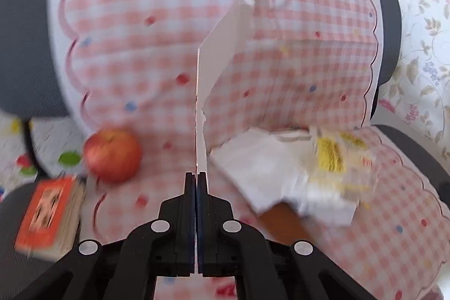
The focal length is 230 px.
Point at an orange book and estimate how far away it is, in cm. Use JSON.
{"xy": [50, 212], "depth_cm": 21.8}
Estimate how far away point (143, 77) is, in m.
0.273
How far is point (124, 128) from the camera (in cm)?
31.8
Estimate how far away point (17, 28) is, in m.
0.211
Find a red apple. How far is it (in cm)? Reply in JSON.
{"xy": [113, 154], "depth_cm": 27.4}
